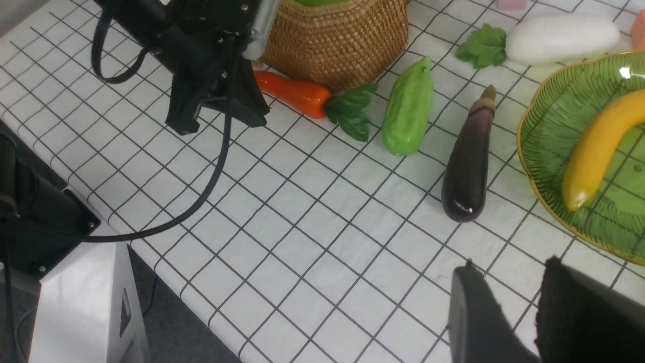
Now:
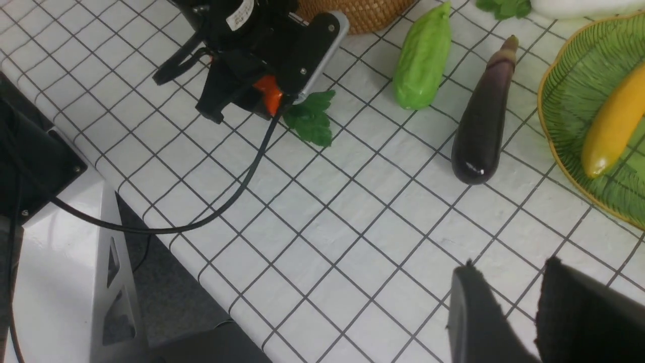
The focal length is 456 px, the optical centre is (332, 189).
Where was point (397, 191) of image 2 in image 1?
[392, 232]
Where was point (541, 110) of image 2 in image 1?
[521, 149]
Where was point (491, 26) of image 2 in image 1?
[470, 75]
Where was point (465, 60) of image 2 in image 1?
[447, 109]
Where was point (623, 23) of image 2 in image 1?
[590, 67]
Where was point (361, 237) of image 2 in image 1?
[360, 277]
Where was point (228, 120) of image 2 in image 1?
[231, 173]
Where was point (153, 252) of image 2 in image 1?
[159, 300]
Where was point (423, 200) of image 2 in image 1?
[417, 239]
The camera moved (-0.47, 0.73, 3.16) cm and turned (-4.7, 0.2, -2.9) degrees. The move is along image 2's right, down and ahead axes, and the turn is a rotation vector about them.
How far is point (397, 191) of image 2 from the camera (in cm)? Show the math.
Same point in image 1: (392, 232)
Lens distortion: small
With the camera's turn undone = (392, 232) rotated by (4.7, -0.2, 2.9) degrees = (389, 197)
Shift in x = 389 − 397 = -8 px, too small to triangulate
Depth by eye ≈ 46.1 cm
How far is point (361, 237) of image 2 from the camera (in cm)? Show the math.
Same point in image 1: (360, 277)
Lens distortion: small
With the camera's turn undone = (360, 277) rotated by (4.7, -0.2, 2.9) degrees = (355, 240)
Shift in x = 355 − 361 = -6 px, too small to triangulate
Depth by eye ≈ 44.6 cm
